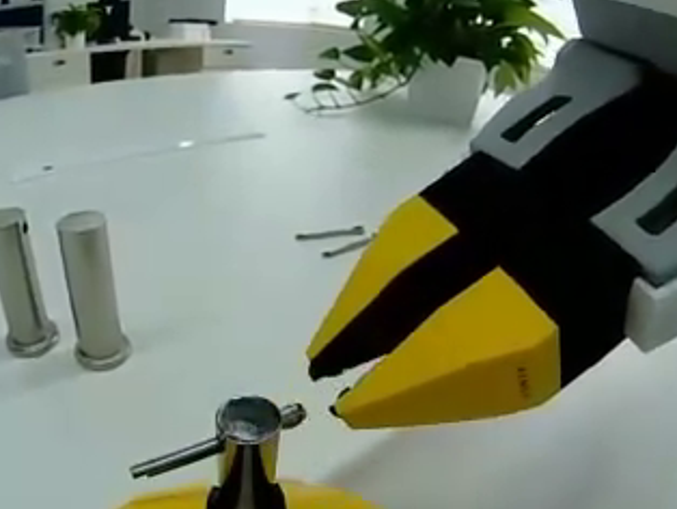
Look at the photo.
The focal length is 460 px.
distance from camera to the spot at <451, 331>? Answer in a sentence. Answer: From the viewpoint of this photo, the spot at <451, 331> is 8.7 cm away.
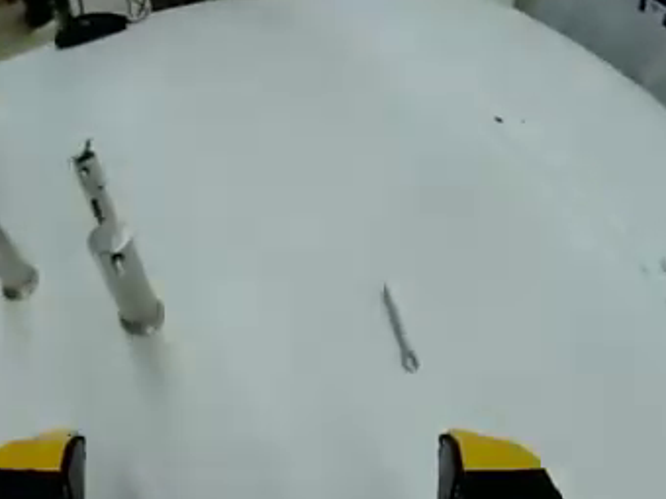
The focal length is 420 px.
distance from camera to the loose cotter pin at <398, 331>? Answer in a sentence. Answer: From the viewpoint of this photo, the loose cotter pin at <398, 331> is 22.0 cm away.
